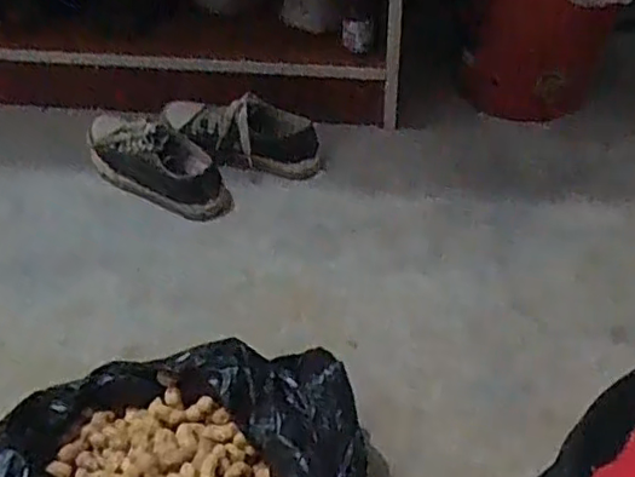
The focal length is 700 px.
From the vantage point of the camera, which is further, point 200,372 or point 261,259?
point 261,259

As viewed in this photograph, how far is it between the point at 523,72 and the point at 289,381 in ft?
2.012

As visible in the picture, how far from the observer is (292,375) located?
2.002 feet

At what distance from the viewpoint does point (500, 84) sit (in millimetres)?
1005

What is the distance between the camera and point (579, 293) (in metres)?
0.761

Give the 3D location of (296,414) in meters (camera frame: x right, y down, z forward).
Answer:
(-0.016, 0.138, 0.554)

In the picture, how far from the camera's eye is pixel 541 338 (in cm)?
72.5

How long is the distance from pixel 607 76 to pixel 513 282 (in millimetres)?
394

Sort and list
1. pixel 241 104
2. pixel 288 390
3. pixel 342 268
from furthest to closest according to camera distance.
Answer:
pixel 241 104 > pixel 342 268 > pixel 288 390

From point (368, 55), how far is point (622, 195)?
37.6 cm

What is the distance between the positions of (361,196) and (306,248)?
0.107 meters

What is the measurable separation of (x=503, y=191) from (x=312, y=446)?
47.8 cm

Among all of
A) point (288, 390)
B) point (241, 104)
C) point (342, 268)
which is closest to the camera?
point (288, 390)

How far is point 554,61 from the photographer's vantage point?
96.3cm

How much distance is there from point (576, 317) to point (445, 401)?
0.177 meters

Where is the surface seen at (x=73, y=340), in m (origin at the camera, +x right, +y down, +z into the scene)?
(-0.254, 0.106, 0.747)

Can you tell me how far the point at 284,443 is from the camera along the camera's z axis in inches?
22.03

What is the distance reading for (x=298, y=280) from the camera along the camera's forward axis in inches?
30.74

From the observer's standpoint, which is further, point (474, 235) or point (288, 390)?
point (474, 235)

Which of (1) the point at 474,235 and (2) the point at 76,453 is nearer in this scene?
(2) the point at 76,453

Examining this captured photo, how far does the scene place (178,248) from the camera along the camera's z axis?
82.8 centimetres

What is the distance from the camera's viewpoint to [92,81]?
3.207 ft

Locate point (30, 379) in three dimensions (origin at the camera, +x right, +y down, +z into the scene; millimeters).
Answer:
(-285, 140, 717)
